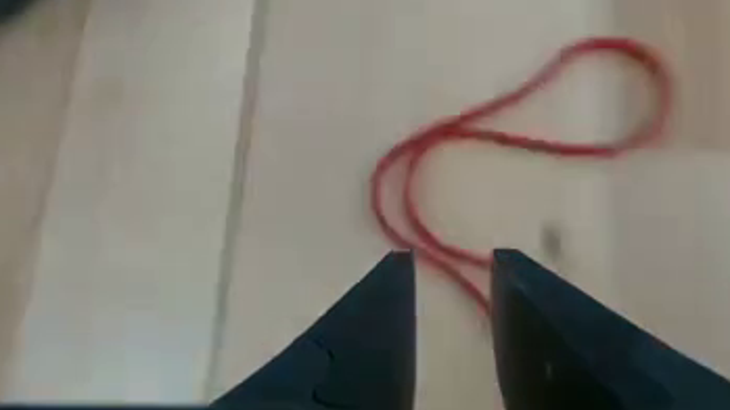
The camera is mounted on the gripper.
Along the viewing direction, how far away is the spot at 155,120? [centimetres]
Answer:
Approximately 17.1 centimeters
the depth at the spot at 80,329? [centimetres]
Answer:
Approximately 15.7 centimeters
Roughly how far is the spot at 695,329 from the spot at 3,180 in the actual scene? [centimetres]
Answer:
Approximately 16.8 centimeters
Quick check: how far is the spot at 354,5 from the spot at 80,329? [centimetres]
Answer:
Approximately 10.4 centimeters
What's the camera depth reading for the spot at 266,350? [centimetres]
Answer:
Approximately 15.5 centimeters
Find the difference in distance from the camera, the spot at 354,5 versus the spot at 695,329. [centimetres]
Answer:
Approximately 2.6 centimeters
